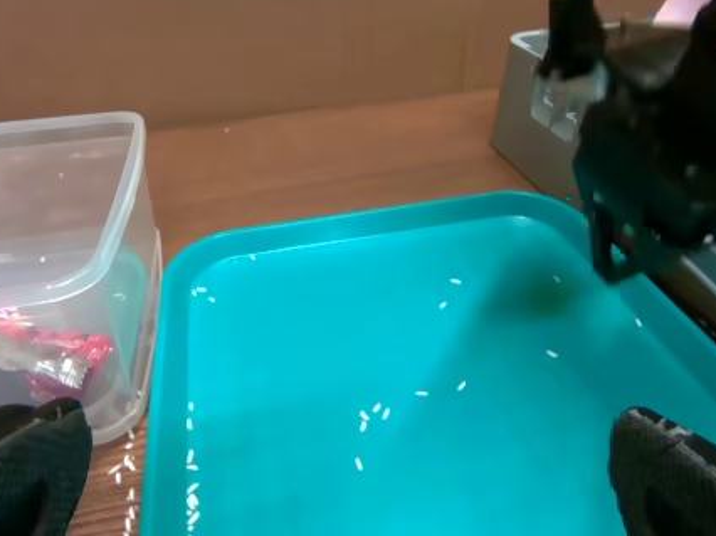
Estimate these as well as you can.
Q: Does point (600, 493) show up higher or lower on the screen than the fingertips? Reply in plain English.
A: In the picture, point (600, 493) appears lower than the fingertips.
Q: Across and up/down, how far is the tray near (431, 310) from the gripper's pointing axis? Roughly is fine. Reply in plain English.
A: It's 5 cm to the right and 12 cm down in the gripper's frame.
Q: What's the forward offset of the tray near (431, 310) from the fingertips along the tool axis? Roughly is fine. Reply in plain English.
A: Something like 22 cm.
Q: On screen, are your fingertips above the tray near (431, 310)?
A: No.
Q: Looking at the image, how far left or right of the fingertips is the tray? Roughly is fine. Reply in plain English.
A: It comes to 5 cm to the right.
